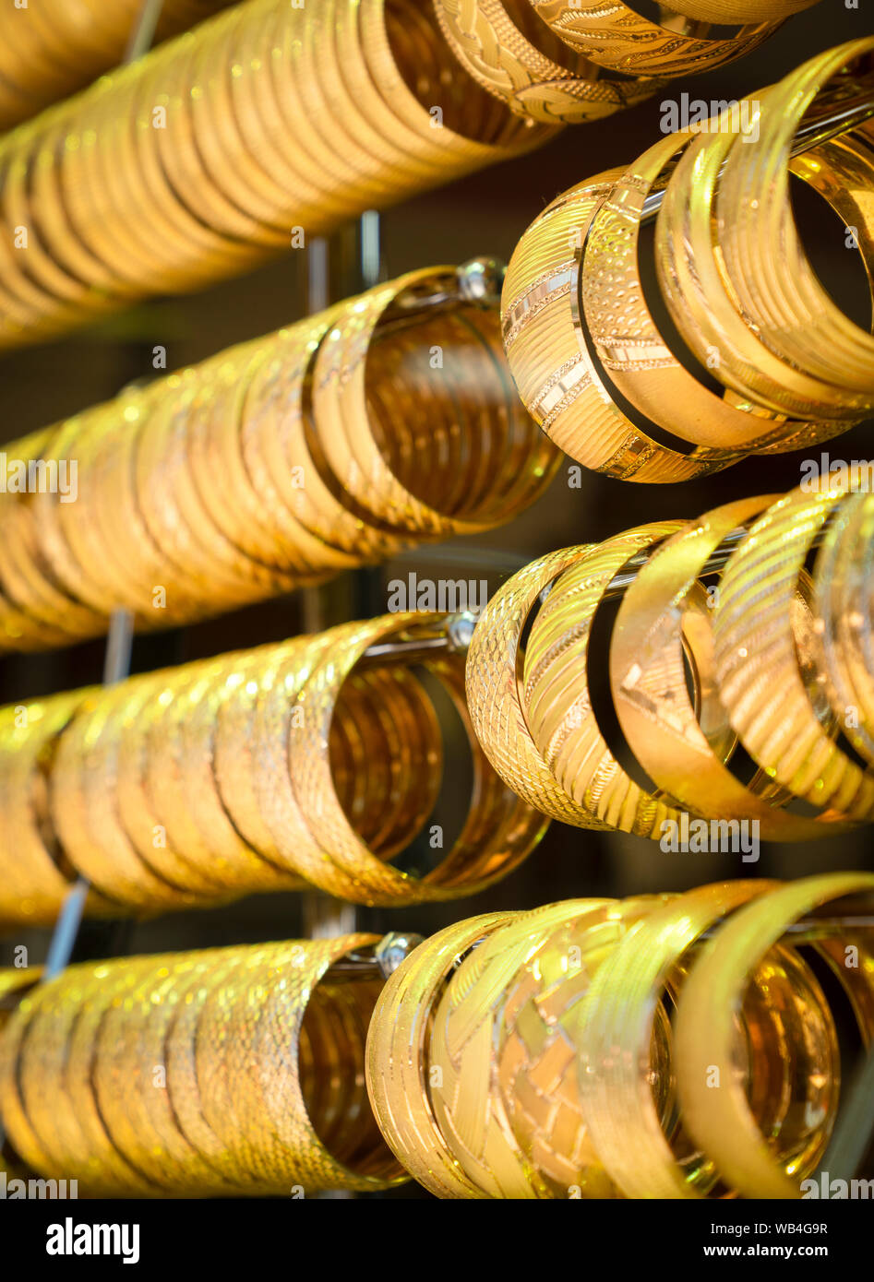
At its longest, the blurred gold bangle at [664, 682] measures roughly six centimetres.
